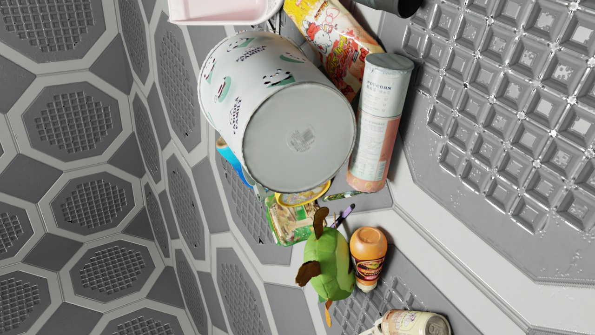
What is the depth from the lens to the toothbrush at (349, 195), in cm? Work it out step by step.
Opposite edges: (323, 201), (370, 192)
Actual size across the view ≈ 9.4 cm
Apparent size = √((370 − 323)² + (201 − 192)²) = 48 px
Focal length ≈ 430 px
Depth = focal length × actual size / apparent size = 430 × 9.4 / 48 = 84.2 cm
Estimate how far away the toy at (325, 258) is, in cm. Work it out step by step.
Opposite edges: (327, 208), (328, 326)
Actual size across the view ≈ 22.7 cm
Apparent size = √((328 − 327)² + (326 − 208)²) = 118 px
Depth = focal length × actual size / apparent size = 430 × 22.7 / 118 = 82.7 cm
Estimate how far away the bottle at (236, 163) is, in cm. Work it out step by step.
Opposite edges: (217, 139), (253, 188)
Actual size across the view ≈ 15.6 cm
Apparent size = √((253 − 217)² + (188 − 139)²) = 61 px
Depth = focal length × actual size / apparent size = 430 × 15.6 / 61 = 110.0 cm
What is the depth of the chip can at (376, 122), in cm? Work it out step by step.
Opposite edges: (391, 53), (358, 191)
Actual size across the view ≈ 22.3 cm
Apparent size = √((391 − 358)² + (191 − 53)²) = 142 px
Depth = focal length × actual size / apparent size = 430 × 22.3 / 142 = 67.5 cm
